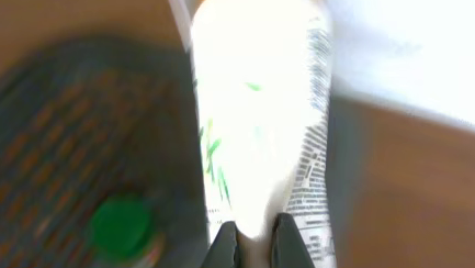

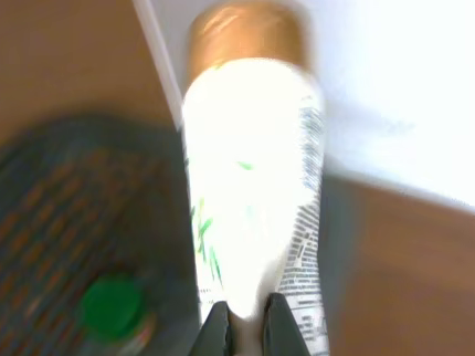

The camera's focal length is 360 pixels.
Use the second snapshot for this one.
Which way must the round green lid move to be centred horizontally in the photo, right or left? Right
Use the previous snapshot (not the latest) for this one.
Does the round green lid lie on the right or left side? Left
